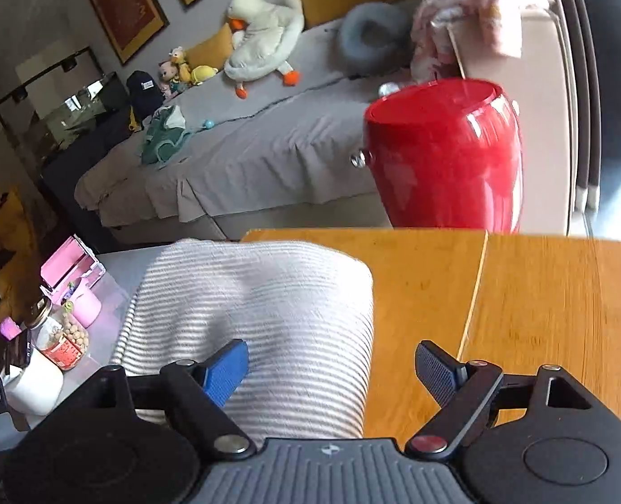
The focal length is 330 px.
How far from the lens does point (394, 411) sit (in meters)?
0.169

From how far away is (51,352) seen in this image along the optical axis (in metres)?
0.533

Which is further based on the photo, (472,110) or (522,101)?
(522,101)

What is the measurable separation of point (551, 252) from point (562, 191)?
621mm

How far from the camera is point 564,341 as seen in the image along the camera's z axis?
0.148m

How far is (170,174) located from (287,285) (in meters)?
1.403

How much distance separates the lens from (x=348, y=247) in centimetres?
29.8

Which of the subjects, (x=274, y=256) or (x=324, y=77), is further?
(x=324, y=77)

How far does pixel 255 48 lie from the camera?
136.5 centimetres

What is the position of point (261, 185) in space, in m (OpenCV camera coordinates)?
(-0.165, -0.221, 1.095)

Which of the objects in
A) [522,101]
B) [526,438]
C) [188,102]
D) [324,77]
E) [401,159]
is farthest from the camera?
[188,102]

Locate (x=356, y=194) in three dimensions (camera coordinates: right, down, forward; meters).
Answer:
(0.129, -0.163, 0.931)

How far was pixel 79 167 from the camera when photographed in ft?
6.562

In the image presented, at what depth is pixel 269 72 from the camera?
1414mm

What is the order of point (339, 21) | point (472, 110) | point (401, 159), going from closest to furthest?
point (472, 110)
point (401, 159)
point (339, 21)

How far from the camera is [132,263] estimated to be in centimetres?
84.3

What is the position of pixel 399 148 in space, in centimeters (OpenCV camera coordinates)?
(12.3, -14.6, 44.1)

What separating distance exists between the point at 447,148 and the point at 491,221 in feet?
0.477

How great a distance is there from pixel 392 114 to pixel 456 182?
0.452 feet

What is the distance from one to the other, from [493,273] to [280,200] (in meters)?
0.931

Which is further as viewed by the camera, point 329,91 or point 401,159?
point 329,91

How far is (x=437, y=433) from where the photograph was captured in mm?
57

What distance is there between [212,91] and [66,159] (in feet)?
4.227
